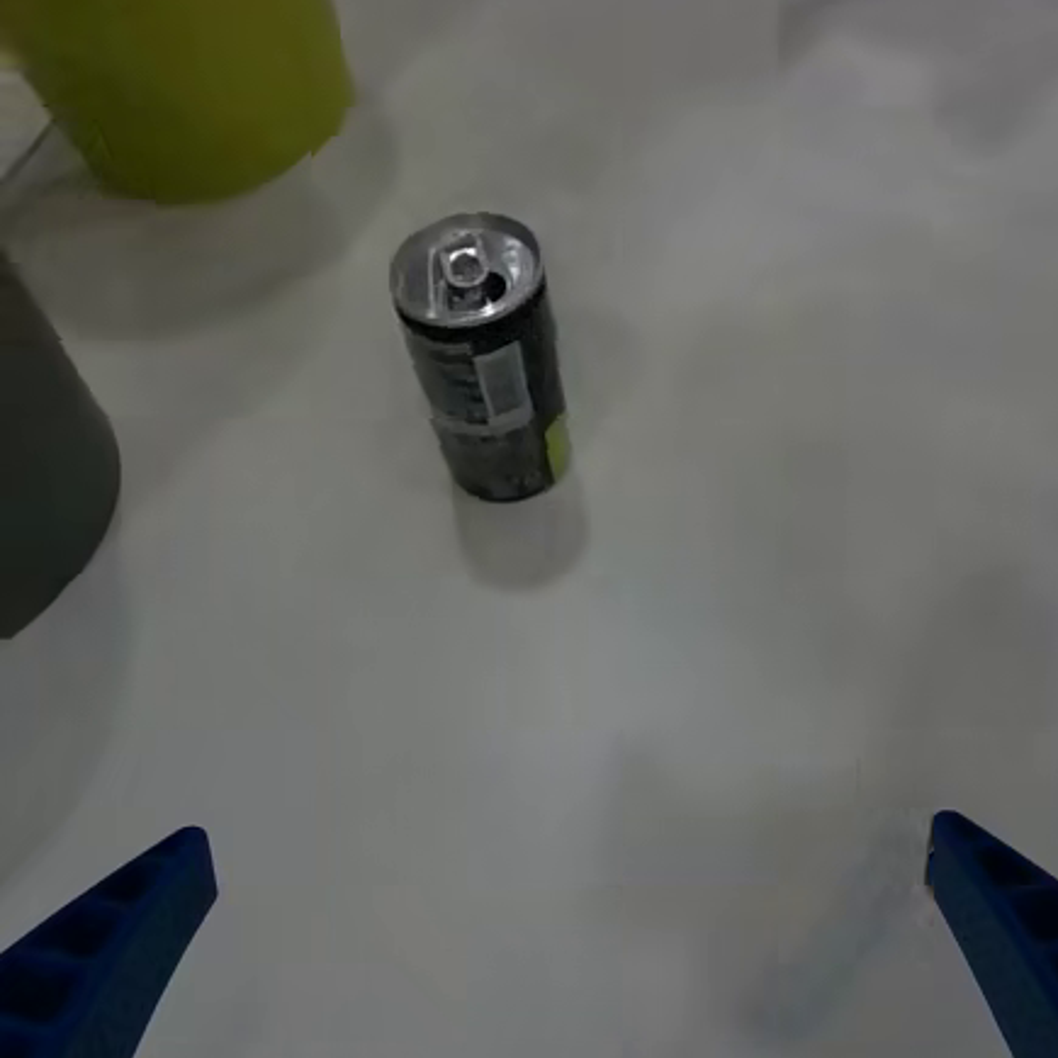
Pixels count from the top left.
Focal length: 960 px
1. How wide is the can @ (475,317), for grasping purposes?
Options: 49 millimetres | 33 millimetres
49 millimetres
